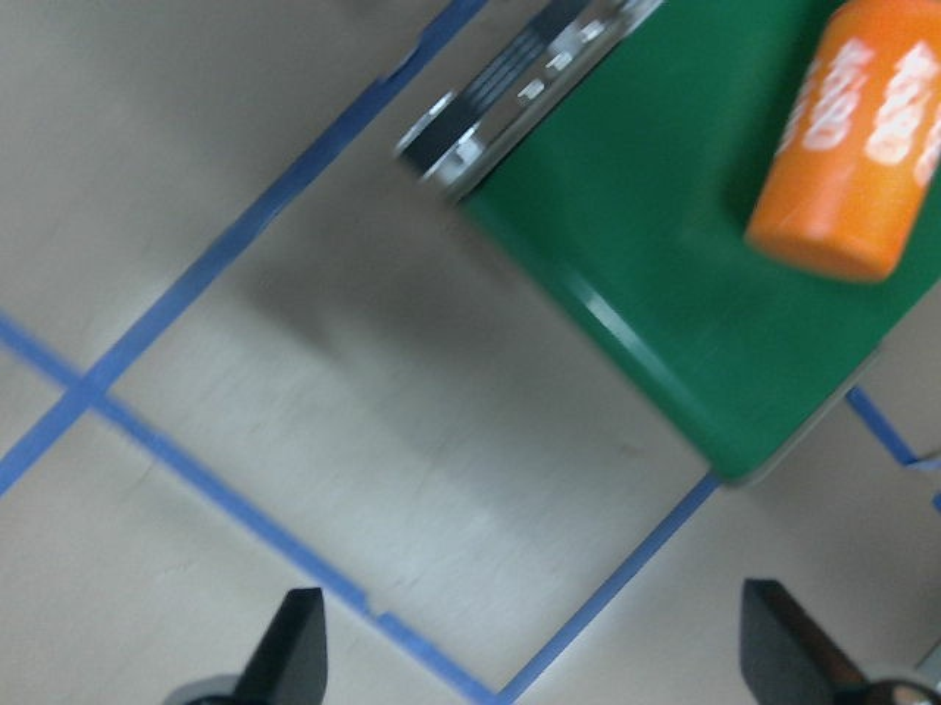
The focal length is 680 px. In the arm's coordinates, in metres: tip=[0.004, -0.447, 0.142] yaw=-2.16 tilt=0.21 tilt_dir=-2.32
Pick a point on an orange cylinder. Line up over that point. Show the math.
Orange cylinder: pixel (854, 165)
Going straight down, the gripper lands at: (436, 437)
Error right in the picture ≈ 0.122 m
Error up in the picture ≈ 0.106 m
Picture right, in the arm's axes = (cos(yaw), sin(yaw)) = (cos(-2.16), sin(-2.16)) = (-0.556, -0.831)
Picture up, in the arm's axes = (-sin(yaw), cos(yaw)) = (0.831, -0.556)
Move = error right × picture right + error up × picture up = 0.122 × (-0.556, -0.831) + 0.106 × (0.831, -0.556) = (0.020, -0.160) m
Goal = tip + move = (0.004, -0.447) + (0.020, -0.160) = (0.024, -0.607) m
Distance to move = √(0.020² + (-0.160)²) = 0.161 m
Lined up before moving (within 0.02 m)? 0.161 ≥ 0.02, so no
